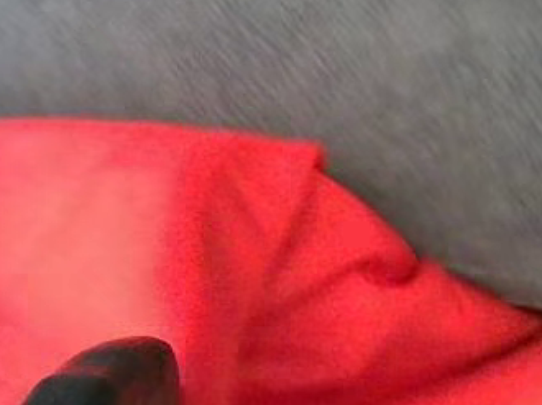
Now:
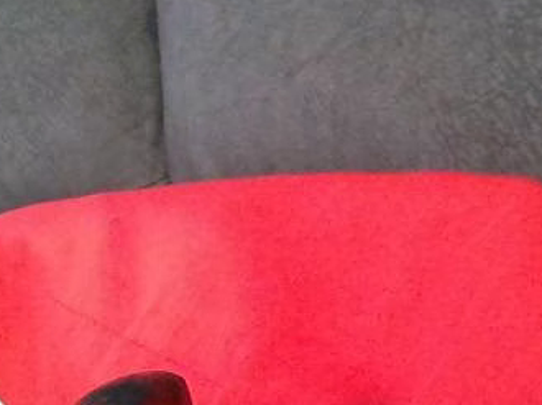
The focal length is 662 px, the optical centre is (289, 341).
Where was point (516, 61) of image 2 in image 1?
out of view
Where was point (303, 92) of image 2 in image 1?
[51, 21]
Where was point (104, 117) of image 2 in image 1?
out of view
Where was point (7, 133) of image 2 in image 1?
out of view
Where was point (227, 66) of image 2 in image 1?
out of view
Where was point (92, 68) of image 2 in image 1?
out of view
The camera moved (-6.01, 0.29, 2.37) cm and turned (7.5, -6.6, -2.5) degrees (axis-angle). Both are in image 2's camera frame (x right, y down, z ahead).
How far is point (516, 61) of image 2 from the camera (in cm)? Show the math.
Match in image 1: out of view, so can't triangulate
Estimated depth ≈ 20.3 cm
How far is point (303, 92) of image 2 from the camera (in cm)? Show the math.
Match in image 1: (51, 21)
Lens distortion: small
Without the rotation = (51, 21) rotated by (-7.5, 6.6, 2.5) degrees = (155, 123)
Shift in x = 155 - 303 = -148 px
Pixels from centre = 155 - 289 = -134 px
Depth = (focal length · move right - pixels from centre · move ahead) / shift = (662 · (-6.01) - (-134) · 2.37) / (-148) = (-3978.62 - (-317.58)) / (-148) = -3661.04 / (-148) = 24.7 cm
